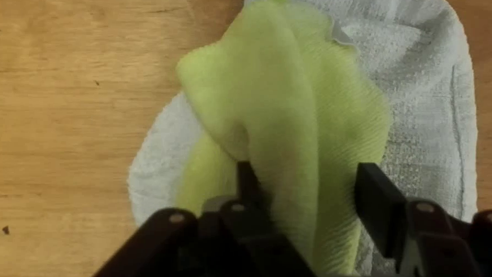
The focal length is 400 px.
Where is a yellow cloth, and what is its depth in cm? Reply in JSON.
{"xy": [290, 107], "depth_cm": 15.9}
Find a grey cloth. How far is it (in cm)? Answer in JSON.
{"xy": [395, 20], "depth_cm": 24.6}
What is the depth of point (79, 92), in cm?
23.7
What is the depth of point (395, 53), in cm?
24.1
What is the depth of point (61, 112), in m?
0.234
